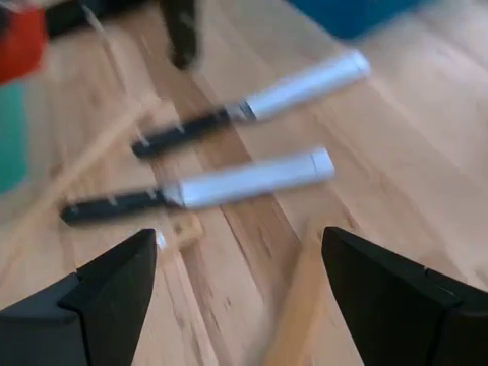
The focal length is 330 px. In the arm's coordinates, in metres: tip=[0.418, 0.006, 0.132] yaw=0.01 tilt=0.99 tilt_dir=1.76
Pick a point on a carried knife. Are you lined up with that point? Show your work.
Carried knife: at (242, 182)
Going straight down, the gripper lands at: (284, 320)
Error right in the picture ≈ -0.022 m
Error up in the picture ≈ 0.108 m
Picture right, in the arm's axes = (cos(yaw), sin(yaw)) = (cos(0.01), sin(0.01)) = (1.000, 0.010)
Picture up, in the arm's axes = (-sin(yaw), cos(yaw)) = (-0.010, 1.000)
Move = error right · picture right + error up · picture up = -0.022 · (1.000, 0.010) + 0.108 · (-0.010, 1.000) = (-0.023, 0.108) m
Target = tip + move = (0.418, 0.006) + (-0.023, 0.108) = (0.395, 0.114) m
Length of the move = √((-0.023)² + 0.108²) = 0.110 m
Lined up (within 0.02 m)? 0.110 ≥ 0.02, so no
